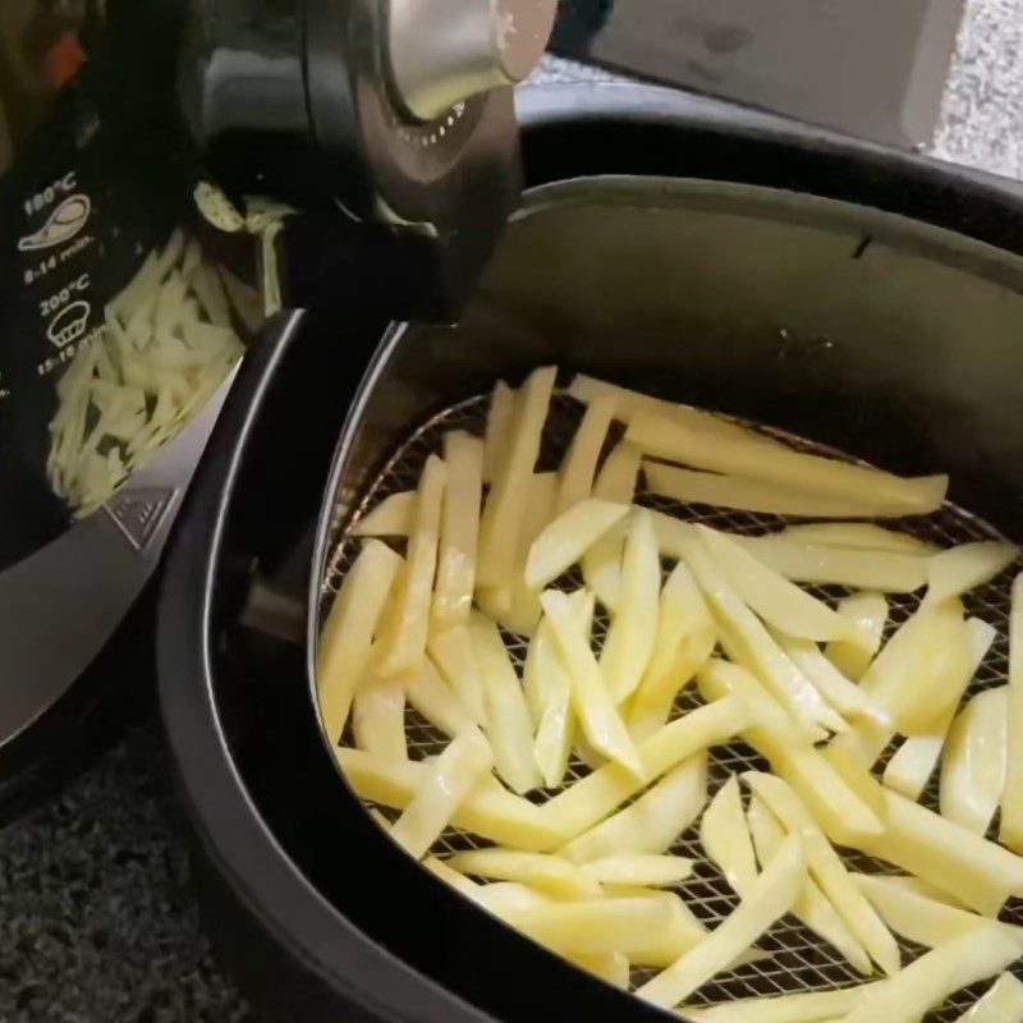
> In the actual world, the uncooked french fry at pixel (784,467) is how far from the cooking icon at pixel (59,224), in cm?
24.7
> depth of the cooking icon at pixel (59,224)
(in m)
0.388
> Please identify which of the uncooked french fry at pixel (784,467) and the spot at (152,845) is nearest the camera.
spot at (152,845)
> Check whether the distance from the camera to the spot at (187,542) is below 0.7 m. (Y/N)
Y
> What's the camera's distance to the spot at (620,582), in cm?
55.5
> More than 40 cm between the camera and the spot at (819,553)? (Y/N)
Y
